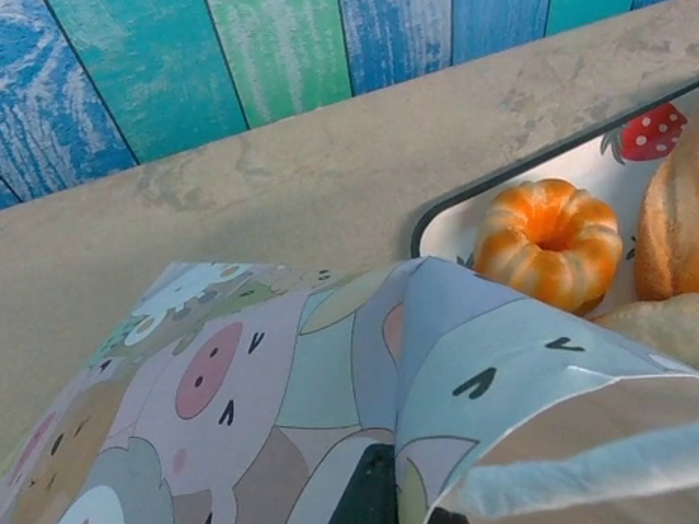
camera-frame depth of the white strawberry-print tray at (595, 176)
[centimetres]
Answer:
It's 42.0 cm away.
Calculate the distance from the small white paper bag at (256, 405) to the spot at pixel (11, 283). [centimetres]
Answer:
Looks like 35.3 cm.
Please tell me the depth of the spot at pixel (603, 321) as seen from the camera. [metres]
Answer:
I'd estimate 0.323 m.
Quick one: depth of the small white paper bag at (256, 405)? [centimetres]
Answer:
I'd estimate 14.9 cm.
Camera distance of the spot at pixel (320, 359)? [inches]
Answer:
Looks like 5.7 in.
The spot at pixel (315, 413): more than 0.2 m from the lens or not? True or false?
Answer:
false
